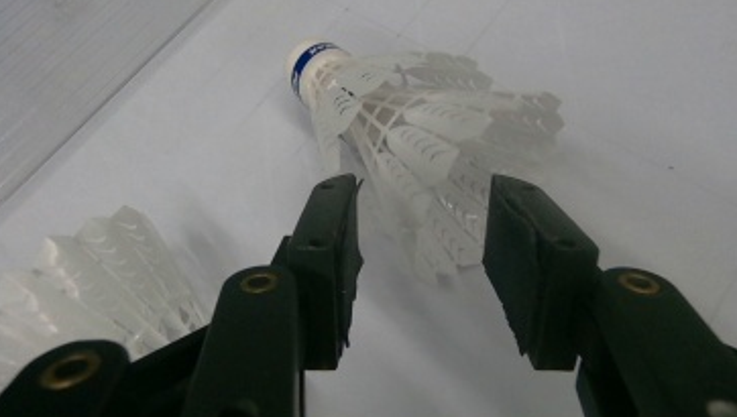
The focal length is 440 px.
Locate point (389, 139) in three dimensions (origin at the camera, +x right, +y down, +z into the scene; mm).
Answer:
(5, -17, 108)

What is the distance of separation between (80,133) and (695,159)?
9.96 inches

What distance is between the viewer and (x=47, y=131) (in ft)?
0.69

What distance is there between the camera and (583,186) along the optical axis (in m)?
0.15

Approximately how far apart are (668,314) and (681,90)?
13.5 cm

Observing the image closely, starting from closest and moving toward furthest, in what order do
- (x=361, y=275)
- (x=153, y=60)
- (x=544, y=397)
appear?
(x=544, y=397) → (x=361, y=275) → (x=153, y=60)

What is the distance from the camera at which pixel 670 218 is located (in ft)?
0.47

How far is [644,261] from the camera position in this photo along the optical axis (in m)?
0.14

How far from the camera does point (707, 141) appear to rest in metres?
0.15

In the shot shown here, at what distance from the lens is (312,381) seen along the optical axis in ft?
0.49

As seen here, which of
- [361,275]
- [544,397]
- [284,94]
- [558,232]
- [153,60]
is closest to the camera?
[558,232]

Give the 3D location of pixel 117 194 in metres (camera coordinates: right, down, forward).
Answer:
(-0.106, -0.006, 0.190)

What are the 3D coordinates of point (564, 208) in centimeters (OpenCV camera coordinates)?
(6.9, 0.0, 15.1)

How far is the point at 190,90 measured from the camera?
7.98 inches

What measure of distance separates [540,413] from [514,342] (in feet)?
0.07

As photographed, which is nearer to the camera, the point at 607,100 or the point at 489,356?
the point at 489,356

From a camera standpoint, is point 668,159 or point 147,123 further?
point 147,123

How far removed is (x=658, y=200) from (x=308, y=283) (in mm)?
131

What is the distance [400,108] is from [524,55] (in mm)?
86

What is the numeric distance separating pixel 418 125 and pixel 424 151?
0.034 ft

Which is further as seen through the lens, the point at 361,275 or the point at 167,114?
the point at 167,114

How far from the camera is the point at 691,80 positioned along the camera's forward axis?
0.519 ft

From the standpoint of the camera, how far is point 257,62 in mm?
201
